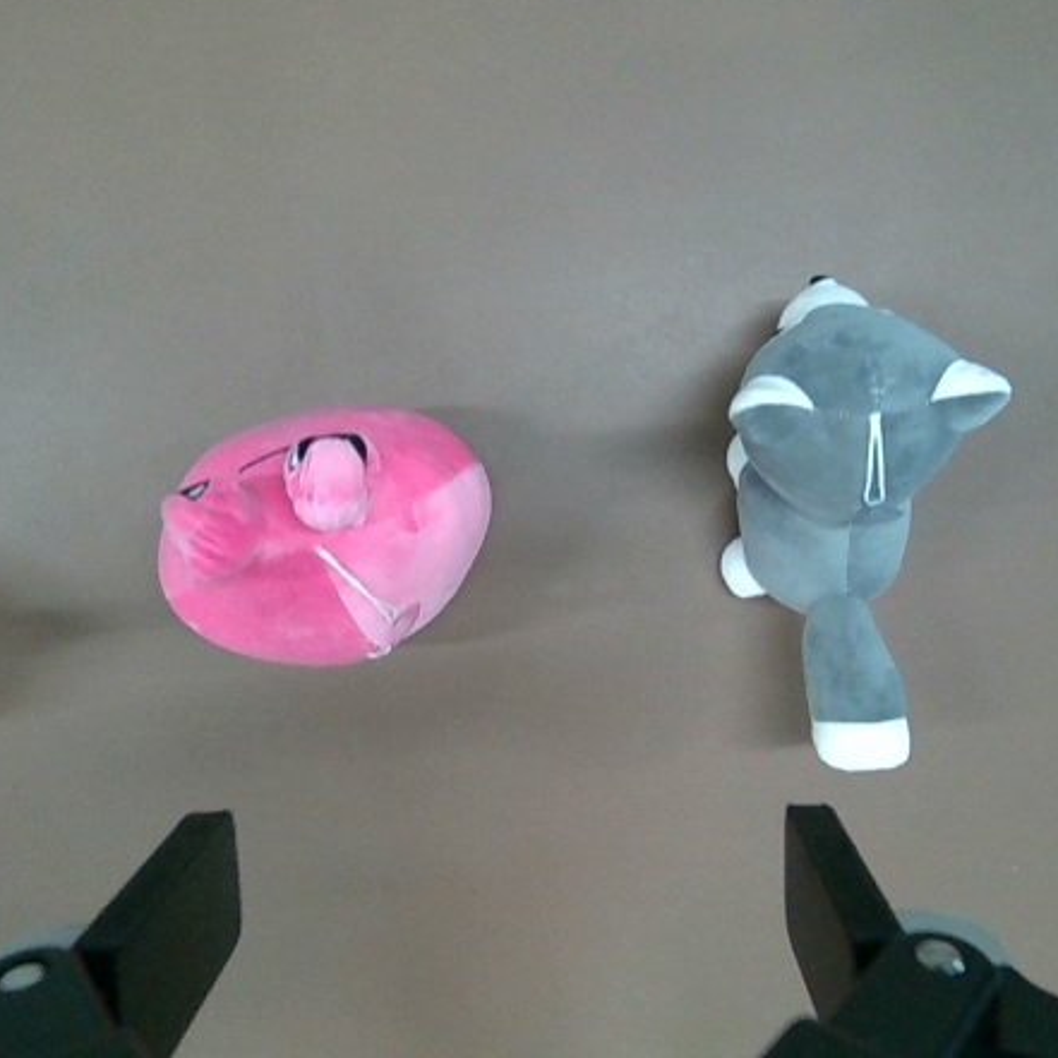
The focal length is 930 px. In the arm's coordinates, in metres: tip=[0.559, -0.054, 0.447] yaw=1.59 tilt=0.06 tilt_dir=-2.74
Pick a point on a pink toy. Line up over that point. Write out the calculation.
Pink toy: pixel (332, 536)
Going straight down, the gripper lands at: (567, 534)
Offset right in the picture: about -0.113 m
Offset up in the picture: about 0.017 m
Picture right, in the arm's axes = (cos(yaw), sin(yaw)) = (cos(1.59), sin(1.59)) = (-0.019, 1.000)
Picture up, in the arm's axes = (-sin(yaw), cos(yaw)) = (-1.000, -0.019)
Move = offset right * picture right + offset up * picture up = -0.113 * (-0.019, 1.000) + 0.017 * (-1.000, -0.019) = (-0.015, -0.113) m
Target = tip + move = (0.559, -0.054) + (-0.015, -0.113) = (0.544, -0.167) m
Distance to move = sqrt((-0.015)^2 + (-0.113)^2) = 0.114 m
Lined up to begin with (within 0.02 m)? 0.114 >= 0.02, so no
